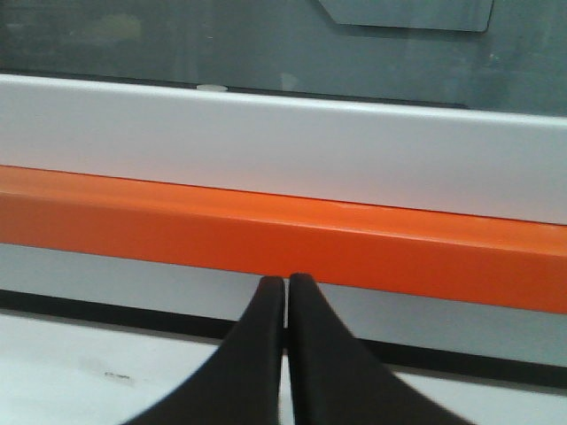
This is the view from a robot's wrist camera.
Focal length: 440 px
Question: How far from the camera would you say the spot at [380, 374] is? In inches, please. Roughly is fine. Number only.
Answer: 3

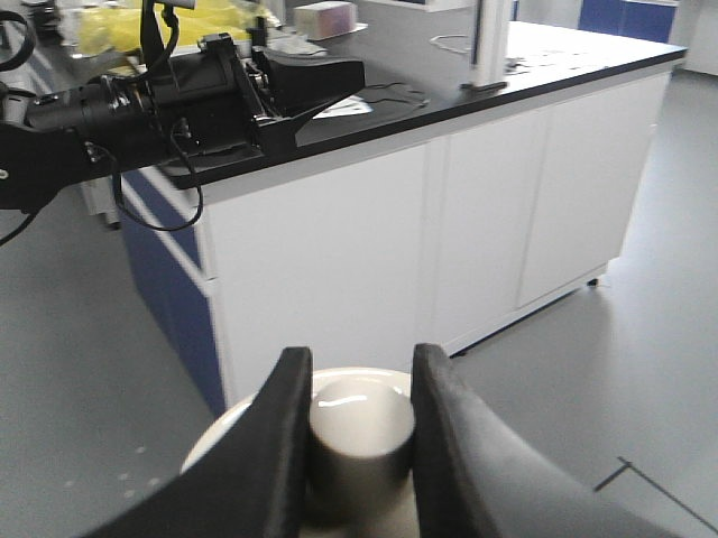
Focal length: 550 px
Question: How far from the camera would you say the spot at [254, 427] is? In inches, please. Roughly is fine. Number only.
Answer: 3

